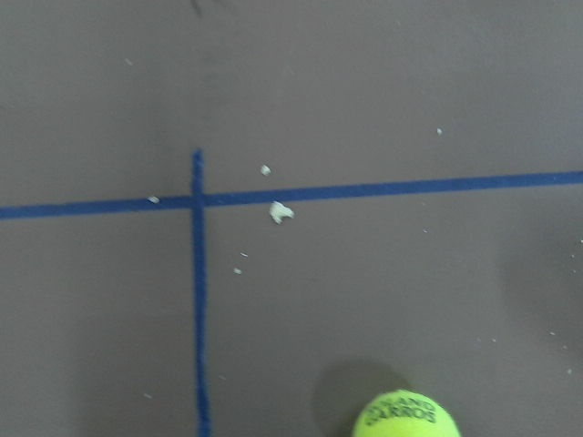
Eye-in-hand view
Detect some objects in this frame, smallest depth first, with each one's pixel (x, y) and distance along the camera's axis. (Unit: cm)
- yellow tennis ball: [398, 413], 27.0 cm
- white paint chip: [278, 211], 32.1 cm

